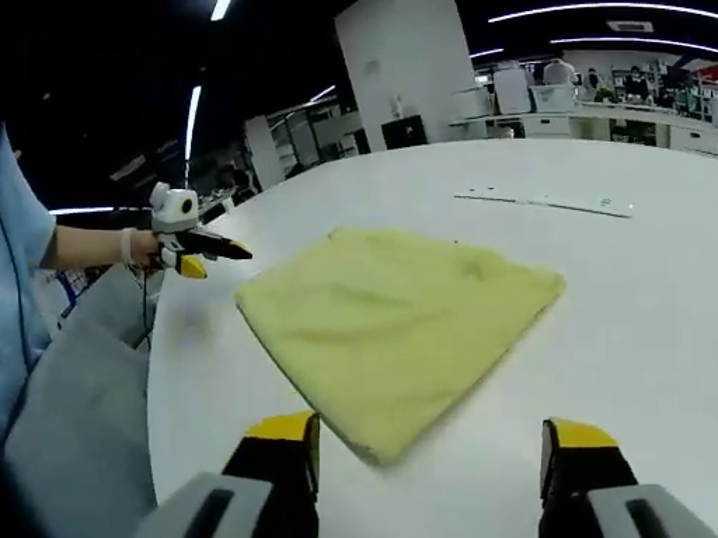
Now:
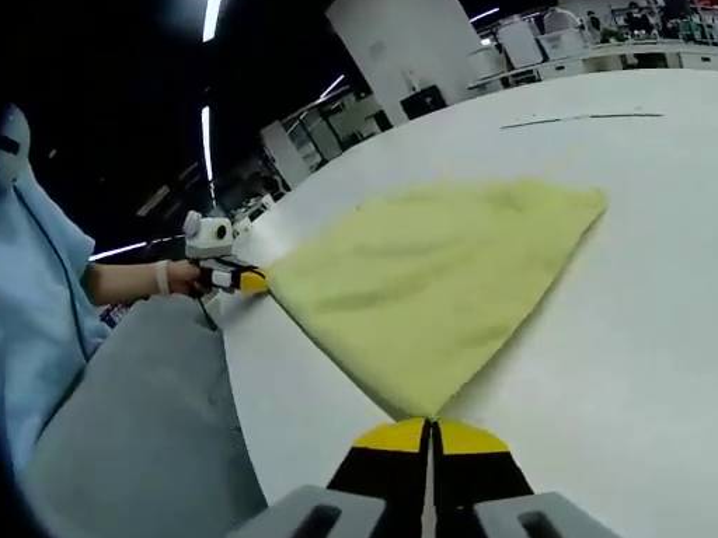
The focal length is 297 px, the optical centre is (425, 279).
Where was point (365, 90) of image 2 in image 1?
[351, 105]
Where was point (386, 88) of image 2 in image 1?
[371, 110]
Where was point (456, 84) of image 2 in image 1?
[439, 119]
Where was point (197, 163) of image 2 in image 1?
[177, 140]
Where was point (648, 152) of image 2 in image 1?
[592, 275]
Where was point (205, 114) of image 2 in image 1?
[196, 93]
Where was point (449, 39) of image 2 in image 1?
[443, 72]
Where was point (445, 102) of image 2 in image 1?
[425, 137]
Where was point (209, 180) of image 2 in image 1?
[186, 159]
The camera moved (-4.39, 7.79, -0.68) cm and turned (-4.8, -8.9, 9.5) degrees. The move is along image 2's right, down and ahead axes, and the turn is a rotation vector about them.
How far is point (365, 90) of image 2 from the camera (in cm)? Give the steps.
Same point in image 1: (351, 105)
Lens distortion: too large to triangulate
Depth by eye ≈ 294.3 cm
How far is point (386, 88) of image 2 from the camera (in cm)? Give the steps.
Same point in image 1: (371, 110)
Lens distortion: too large to triangulate
Depth by eye ≈ 259.8 cm
